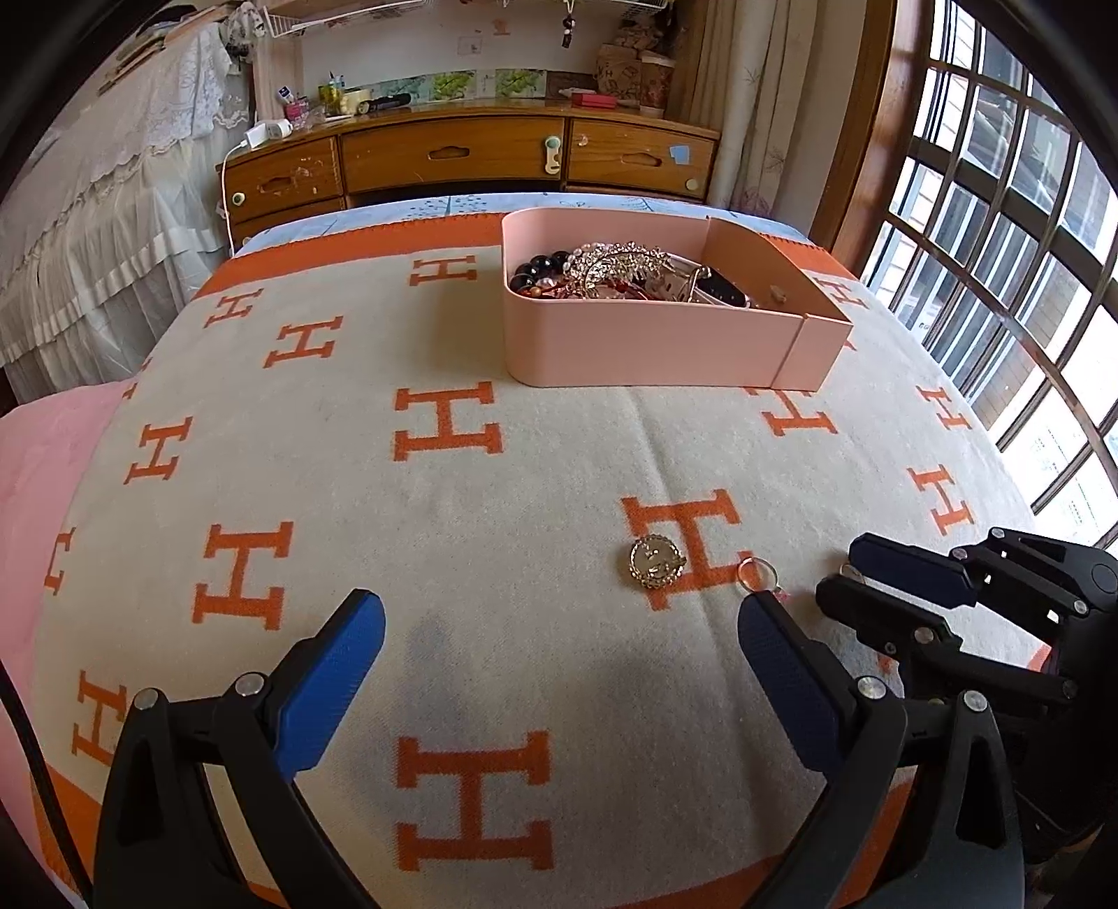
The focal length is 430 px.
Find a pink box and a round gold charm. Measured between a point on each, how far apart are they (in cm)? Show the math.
Pink box: at (557, 342), depth ≈ 17.5 cm
Round gold charm: at (657, 563), depth ≈ 14.3 cm
Difference in the image plane ≈ 9.3 cm
Depth difference = 17.5 - 14.3 = 3.2 cm
Distance = sqrt(difference in the image plane^2 + depth difference^2) = sqrt(9.3^2 + 3.2^2) = 9.8 cm
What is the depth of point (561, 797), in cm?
9.7
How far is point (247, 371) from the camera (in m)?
0.20
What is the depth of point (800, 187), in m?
0.66
